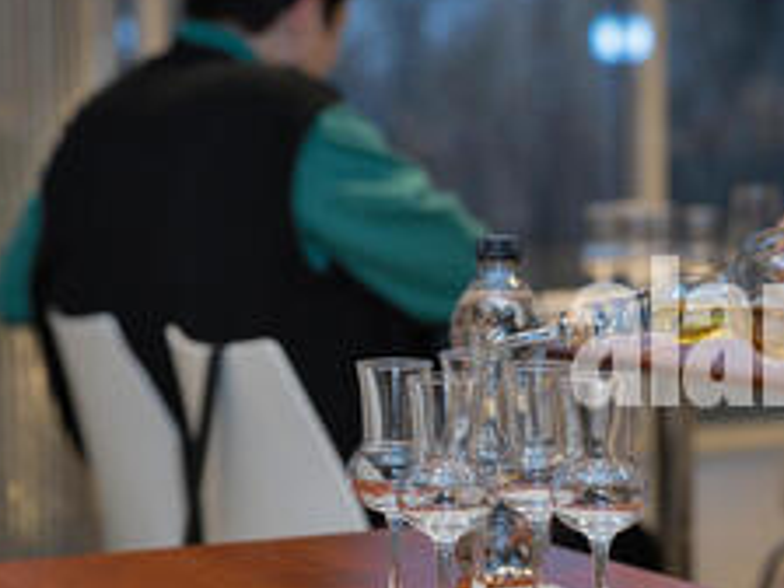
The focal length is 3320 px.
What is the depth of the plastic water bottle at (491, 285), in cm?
246.1
